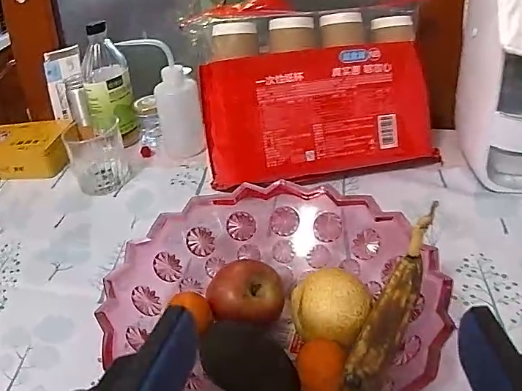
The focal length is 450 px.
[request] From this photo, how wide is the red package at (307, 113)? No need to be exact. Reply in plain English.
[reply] The width of the red package at (307, 113) is 151 millimetres.
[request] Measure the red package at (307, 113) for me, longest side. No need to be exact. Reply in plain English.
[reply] The longest visible dimension of the red package at (307, 113) is 278 millimetres.
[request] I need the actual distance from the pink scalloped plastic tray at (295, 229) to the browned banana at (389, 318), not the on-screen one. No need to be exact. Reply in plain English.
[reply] The vector from the pink scalloped plastic tray at (295, 229) to the browned banana at (389, 318) has a length of 156 millimetres.
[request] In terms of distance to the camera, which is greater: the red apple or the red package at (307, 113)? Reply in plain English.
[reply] Comparing how far the red apple and the red package at (307, 113) are from the camera, the farther is the red package.
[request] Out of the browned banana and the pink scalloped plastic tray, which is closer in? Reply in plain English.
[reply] Of the two, the browned banana and the pink scalloped plastic tray, the one nearest the camera is the browned banana.
